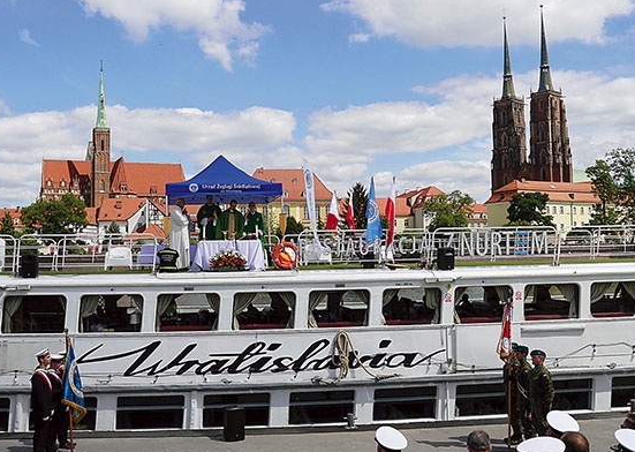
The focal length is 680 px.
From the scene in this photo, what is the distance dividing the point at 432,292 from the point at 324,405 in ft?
9.04

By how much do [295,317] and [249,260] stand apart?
1.47m

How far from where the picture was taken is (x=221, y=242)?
12.3m

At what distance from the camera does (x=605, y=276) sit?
12408 millimetres

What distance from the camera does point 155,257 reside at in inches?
478

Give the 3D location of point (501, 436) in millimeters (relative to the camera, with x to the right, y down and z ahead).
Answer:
(2988, 3410, 10967)

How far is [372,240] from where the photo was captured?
14.1 metres

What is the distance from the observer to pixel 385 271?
40.6ft

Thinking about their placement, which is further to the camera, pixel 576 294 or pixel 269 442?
pixel 576 294

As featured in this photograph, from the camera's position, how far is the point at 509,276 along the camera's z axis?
12.0 meters

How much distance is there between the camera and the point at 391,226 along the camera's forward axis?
13.7 metres

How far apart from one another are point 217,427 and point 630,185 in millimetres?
56452

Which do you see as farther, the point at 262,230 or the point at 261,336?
the point at 262,230

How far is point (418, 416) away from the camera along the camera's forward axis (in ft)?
38.1

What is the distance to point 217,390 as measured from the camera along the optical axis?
10.9m

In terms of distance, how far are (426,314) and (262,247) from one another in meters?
3.29

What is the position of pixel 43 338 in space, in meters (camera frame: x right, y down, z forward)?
(-4.38, 1.79, 10.77)

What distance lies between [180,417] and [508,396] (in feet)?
17.1

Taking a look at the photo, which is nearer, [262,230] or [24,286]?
[24,286]

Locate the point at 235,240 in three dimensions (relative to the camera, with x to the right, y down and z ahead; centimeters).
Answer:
(-155, 27, 1274)

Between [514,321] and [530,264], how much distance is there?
1.63 metres
